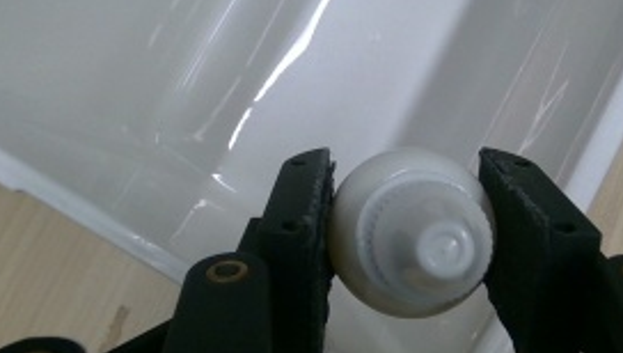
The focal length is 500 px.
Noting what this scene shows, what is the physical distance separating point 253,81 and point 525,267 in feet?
0.671

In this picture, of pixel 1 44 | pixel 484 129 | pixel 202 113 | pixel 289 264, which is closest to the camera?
pixel 289 264

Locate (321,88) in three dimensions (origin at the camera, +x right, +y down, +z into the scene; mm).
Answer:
(6, -46, 256)

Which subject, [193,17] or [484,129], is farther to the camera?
[193,17]

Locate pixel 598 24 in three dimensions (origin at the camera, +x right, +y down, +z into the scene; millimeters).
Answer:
(149, -79, 241)

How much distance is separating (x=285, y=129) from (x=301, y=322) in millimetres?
185

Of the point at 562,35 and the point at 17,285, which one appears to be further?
the point at 17,285

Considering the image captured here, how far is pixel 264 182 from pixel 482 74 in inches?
4.86

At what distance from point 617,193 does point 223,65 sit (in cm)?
21.0

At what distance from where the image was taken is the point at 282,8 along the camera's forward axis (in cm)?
26.2

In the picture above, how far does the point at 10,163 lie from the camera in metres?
0.138

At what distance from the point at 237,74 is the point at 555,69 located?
164 millimetres

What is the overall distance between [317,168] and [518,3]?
0.659 feet

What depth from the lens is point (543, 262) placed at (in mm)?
72

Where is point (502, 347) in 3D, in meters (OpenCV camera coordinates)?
(0.044, 0.039, 0.112)

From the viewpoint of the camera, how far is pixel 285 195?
0.089 meters

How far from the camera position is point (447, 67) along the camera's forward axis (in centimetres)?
24.7

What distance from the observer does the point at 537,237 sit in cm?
7.5

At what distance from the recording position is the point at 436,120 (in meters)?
0.246

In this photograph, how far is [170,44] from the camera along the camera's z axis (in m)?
0.261

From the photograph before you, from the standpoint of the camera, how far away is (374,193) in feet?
0.285

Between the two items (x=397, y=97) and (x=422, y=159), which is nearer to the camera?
(x=422, y=159)

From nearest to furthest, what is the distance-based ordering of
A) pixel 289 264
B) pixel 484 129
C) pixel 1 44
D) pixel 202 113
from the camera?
pixel 289 264 < pixel 1 44 < pixel 484 129 < pixel 202 113
